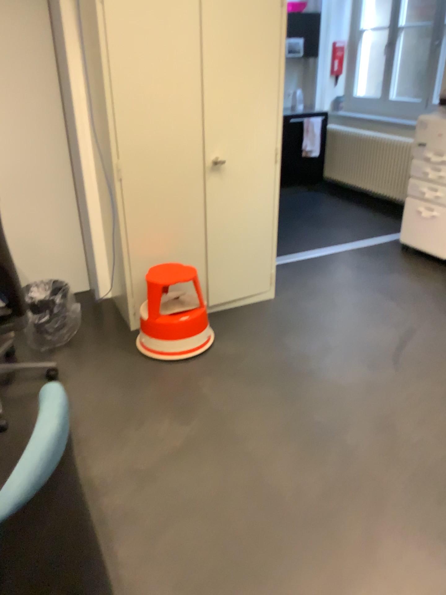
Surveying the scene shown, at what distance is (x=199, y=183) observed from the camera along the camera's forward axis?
2.76m

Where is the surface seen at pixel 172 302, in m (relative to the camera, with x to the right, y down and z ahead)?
(-0.28, 0.06, 2.69)

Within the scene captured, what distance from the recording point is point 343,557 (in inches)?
62.0

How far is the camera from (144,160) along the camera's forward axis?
8.44 ft

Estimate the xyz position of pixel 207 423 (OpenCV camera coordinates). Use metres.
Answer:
(-0.07, 0.59, 2.18)

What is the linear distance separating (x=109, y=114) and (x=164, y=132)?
0.31 meters

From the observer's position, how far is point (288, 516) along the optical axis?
172 centimetres

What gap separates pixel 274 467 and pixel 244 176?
1.66 m

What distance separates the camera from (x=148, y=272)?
8.51 ft

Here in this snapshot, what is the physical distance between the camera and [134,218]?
106 inches

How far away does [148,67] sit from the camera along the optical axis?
7.87 feet

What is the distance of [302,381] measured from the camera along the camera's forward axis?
244cm

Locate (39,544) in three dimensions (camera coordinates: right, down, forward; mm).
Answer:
(-293, 405, 781)

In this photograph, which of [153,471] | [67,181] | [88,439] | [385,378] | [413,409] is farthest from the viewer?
[67,181]

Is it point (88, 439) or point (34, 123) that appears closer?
point (88, 439)

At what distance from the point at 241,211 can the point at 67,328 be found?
1.23m

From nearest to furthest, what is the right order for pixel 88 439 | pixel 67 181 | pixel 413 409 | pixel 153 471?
1. pixel 153 471
2. pixel 88 439
3. pixel 413 409
4. pixel 67 181

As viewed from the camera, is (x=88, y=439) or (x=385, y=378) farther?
(x=385, y=378)

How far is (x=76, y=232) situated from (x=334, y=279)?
6.07ft

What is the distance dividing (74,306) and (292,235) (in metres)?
2.12

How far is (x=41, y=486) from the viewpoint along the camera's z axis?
2.59ft

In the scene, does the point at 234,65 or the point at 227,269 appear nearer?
the point at 234,65

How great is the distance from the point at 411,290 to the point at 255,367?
1.45m
